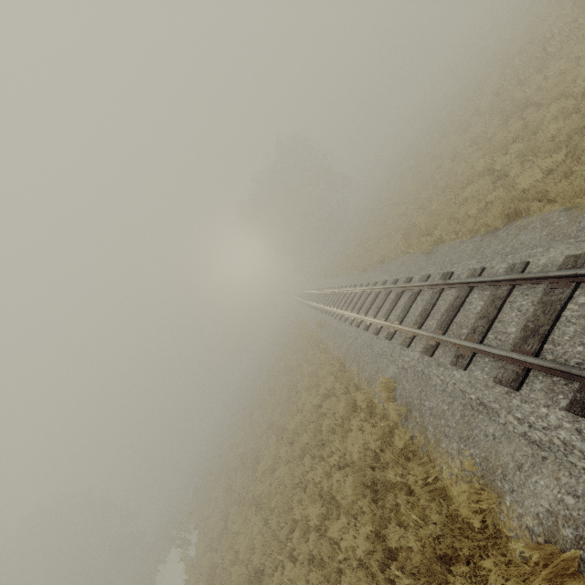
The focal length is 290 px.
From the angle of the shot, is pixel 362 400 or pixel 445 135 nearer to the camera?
pixel 362 400

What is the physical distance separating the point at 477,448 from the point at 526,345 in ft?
6.02

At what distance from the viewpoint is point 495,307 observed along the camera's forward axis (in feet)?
19.1

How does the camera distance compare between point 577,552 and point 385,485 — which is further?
point 385,485

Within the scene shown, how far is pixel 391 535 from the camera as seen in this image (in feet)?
18.1

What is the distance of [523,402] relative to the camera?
4.27 m

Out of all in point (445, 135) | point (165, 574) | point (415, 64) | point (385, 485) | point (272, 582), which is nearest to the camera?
point (385, 485)

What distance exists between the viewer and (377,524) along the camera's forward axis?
596 cm

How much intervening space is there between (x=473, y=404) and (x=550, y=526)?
6.47 ft

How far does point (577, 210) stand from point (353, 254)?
22.6 metres

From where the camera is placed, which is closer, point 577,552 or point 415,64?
point 577,552

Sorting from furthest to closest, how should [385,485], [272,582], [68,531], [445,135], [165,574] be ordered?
1. [68,531]
2. [165,574]
3. [445,135]
4. [272,582]
5. [385,485]

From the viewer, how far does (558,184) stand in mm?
6859

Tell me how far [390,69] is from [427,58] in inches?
353

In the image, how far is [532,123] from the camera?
371 inches

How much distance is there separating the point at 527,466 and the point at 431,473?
2.13 m

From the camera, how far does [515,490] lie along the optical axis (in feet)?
12.7

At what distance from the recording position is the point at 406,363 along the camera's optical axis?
25.8 feet

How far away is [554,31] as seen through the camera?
12180 millimetres

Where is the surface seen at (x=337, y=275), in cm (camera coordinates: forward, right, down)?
(2859, 442, -165)

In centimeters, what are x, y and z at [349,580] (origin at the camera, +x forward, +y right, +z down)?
(550, 107, 542)
